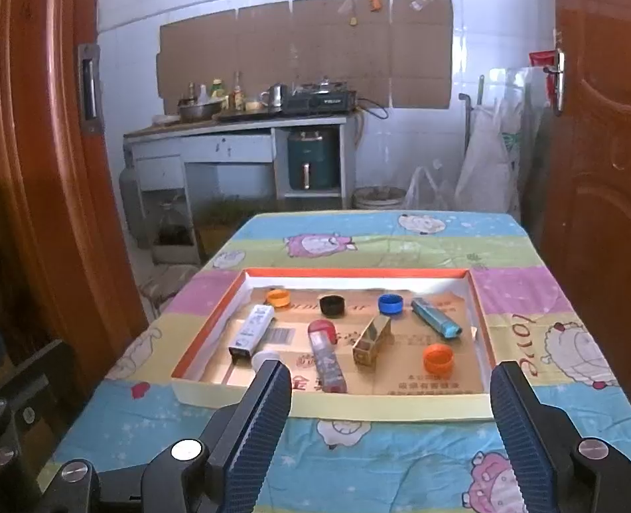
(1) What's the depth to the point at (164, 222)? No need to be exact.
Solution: around 227 centimetres
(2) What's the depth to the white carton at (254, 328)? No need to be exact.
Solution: around 45 centimetres
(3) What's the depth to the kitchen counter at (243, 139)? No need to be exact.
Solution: around 186 centimetres
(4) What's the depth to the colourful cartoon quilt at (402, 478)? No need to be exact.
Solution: around 27 centimetres
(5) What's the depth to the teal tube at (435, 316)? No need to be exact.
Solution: around 43 centimetres
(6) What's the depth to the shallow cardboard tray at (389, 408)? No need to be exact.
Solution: around 32 centimetres
